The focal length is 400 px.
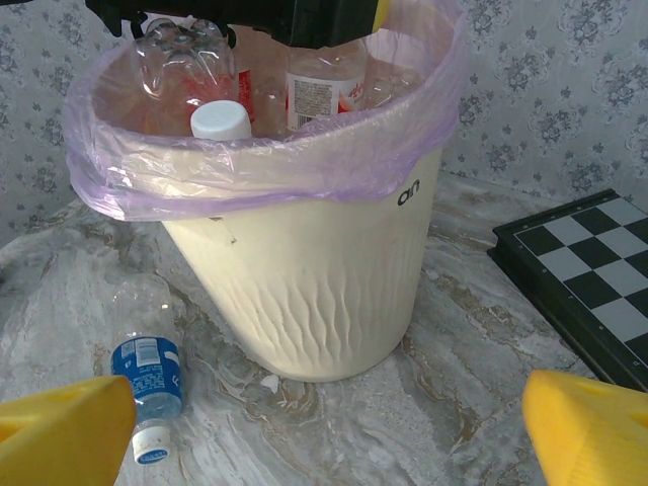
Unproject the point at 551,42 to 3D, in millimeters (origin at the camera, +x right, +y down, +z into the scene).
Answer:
(271, -242, 469)

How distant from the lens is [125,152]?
0.621 feet

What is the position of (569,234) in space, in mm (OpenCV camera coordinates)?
(290, -11, 465)

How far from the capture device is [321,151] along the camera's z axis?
0.626 ft

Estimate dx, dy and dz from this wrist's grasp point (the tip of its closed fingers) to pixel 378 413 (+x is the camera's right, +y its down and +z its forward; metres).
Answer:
(0.051, 0.131, 0.293)

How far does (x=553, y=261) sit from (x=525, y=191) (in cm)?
20.0

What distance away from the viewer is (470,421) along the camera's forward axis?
371mm

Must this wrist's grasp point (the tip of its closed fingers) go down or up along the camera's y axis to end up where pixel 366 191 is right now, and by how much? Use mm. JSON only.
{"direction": "up", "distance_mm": 63}

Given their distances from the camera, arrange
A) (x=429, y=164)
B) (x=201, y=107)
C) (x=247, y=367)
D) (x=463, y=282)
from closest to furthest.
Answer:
(x=201, y=107), (x=429, y=164), (x=247, y=367), (x=463, y=282)

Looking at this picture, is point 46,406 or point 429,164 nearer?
point 46,406

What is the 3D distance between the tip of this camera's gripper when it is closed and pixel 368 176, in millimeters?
134

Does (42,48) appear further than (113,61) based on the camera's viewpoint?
Yes

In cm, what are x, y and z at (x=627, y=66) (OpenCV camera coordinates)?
(34.3, -20.1, 44.5)

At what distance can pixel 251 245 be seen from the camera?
239 mm

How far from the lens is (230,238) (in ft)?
0.773

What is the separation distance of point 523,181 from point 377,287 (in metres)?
0.418

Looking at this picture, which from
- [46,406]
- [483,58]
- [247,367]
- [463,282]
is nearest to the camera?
[46,406]

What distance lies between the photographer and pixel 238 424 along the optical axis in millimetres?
393

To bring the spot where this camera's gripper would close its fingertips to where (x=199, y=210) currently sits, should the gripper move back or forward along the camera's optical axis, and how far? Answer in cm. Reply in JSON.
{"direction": "forward", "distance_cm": 10.4}

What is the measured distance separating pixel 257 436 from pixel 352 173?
299mm

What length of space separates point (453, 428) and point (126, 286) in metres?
0.445

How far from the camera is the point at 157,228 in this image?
618 mm

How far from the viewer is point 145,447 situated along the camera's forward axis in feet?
1.132

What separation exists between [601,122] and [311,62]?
1.291 ft

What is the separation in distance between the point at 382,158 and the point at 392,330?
0.745ft

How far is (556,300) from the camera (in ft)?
1.352
